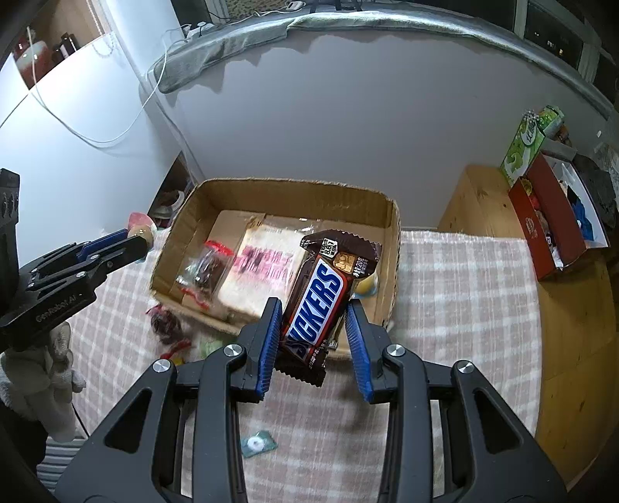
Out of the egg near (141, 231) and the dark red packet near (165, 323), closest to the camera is the egg.
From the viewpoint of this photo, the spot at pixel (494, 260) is 24cm away.
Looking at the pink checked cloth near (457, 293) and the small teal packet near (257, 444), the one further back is the pink checked cloth.
